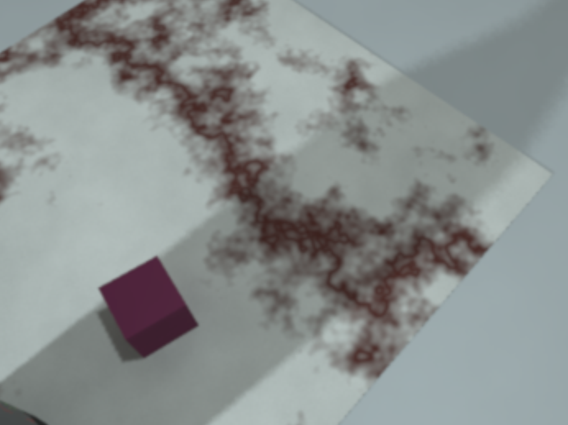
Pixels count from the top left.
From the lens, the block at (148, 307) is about 22.0 cm away.
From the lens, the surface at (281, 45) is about 30.9 cm away.
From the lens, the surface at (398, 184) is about 26.4 cm away.
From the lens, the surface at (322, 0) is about 32.5 cm away.
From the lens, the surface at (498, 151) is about 26.9 cm away.
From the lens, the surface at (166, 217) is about 26.5 cm away.
